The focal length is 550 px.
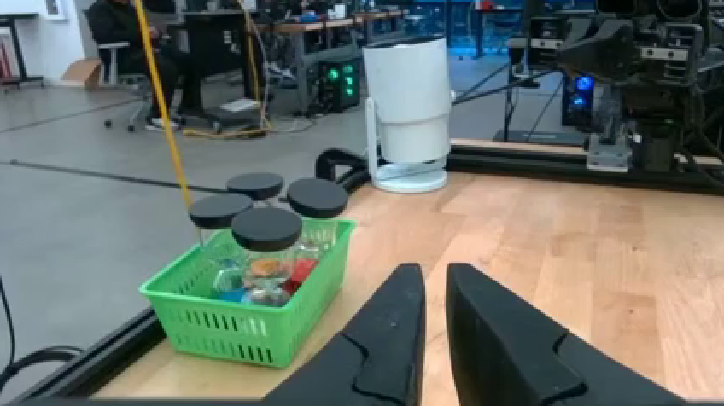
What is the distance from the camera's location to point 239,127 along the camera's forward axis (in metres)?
4.208

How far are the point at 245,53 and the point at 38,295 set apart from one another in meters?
2.768

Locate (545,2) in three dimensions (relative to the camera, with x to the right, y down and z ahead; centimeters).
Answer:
(38.5, -42.1, 113.3)

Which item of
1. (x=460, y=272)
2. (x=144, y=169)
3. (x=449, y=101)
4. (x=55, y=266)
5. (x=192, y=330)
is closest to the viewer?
(x=460, y=272)

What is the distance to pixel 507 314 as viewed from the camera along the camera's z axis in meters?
0.081

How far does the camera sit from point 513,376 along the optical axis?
0.068 metres

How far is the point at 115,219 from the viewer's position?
2.758 metres

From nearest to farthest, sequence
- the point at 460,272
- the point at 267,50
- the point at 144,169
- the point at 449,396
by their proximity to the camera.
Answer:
the point at 460,272
the point at 449,396
the point at 144,169
the point at 267,50

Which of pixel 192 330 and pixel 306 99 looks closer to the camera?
pixel 192 330

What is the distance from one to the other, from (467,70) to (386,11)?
0.946 metres

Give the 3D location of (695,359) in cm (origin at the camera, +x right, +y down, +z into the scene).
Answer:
(23.1, 10.8, 37.6)

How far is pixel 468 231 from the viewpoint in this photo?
588 millimetres

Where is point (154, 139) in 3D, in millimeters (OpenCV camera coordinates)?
(-1551, -483, 4173)

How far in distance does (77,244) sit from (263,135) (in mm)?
1720

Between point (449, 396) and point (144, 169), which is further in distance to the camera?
point (144, 169)

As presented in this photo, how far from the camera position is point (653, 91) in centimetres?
66.0

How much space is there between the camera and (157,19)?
4.083 metres

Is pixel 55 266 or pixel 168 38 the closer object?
pixel 55 266

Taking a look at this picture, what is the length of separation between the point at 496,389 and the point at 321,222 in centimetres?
34.5

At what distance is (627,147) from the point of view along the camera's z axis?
0.745 m

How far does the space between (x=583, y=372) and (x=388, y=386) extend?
0.022 metres

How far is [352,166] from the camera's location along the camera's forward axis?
0.753m

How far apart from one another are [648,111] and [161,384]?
631 mm
